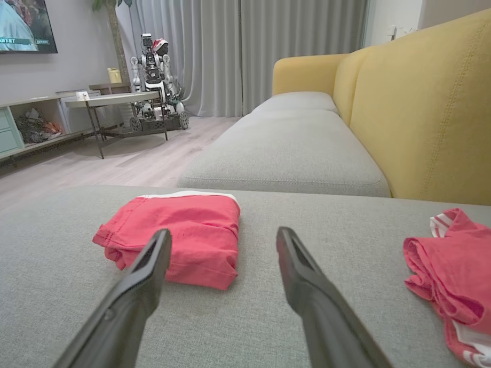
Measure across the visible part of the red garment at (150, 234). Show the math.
True span ≈ 15.0 cm
Opposite edges: (98, 229), (236, 243)
Span in the image = sqrt((236 - 98)^2 + (243 - 229)^2) = 139 px
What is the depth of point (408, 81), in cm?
63.7
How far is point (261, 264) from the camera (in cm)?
30.3
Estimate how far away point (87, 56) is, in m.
3.041
